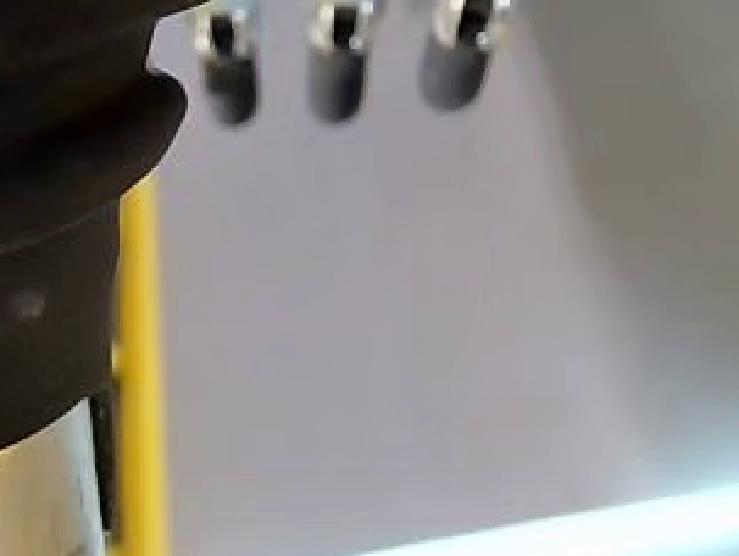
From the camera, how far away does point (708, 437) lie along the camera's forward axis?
796mm

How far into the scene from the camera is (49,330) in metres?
0.072

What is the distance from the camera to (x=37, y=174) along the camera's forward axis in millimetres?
57

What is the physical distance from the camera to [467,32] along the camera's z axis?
0.177m

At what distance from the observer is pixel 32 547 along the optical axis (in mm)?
87

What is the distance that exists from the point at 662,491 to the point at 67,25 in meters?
0.836

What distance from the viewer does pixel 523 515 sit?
83.9 cm

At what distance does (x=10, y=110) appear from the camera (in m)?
0.055

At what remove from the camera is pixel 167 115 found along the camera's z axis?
69 millimetres

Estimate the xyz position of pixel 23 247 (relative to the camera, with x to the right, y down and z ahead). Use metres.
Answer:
(-0.030, -0.003, 0.061)

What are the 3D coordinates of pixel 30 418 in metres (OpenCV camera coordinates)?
(-0.037, 0.015, 0.077)

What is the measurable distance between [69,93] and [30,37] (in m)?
0.011

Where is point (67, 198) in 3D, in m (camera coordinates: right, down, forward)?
(-0.026, -0.007, 0.060)

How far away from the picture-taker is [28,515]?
0.274 feet
